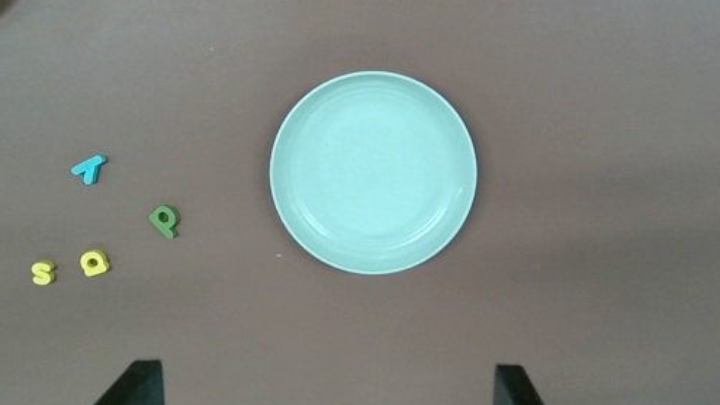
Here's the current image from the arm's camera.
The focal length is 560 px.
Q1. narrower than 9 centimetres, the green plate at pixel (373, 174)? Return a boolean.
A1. false

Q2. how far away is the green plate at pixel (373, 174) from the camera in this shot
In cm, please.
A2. 55.9

